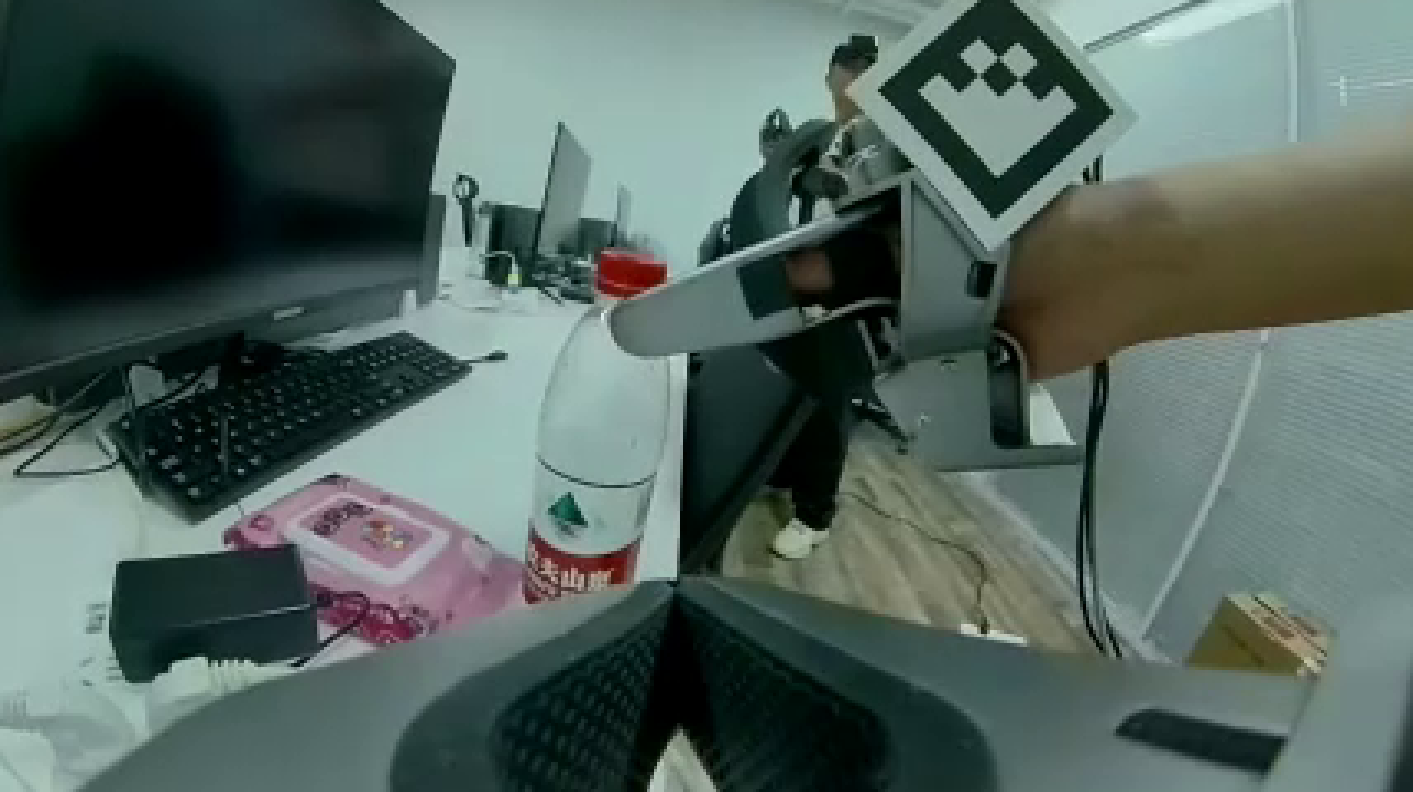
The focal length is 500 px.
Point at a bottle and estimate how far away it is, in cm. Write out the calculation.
Location: (605, 404)
Edge pixels: (539, 420), (666, 441)
Span in pixels = sqrt((666 - 539)^2 + (441 - 420)^2) = 129 px
Real span: about 6.0 cm
Depth = focal length * real span / span in pixels = 500 * 6.0 / 129 = 23.3 cm
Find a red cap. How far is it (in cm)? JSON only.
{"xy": [622, 275], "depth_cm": 21.7}
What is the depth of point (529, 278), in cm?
122.3
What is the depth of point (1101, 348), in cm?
13.2
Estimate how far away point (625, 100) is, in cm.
302.6
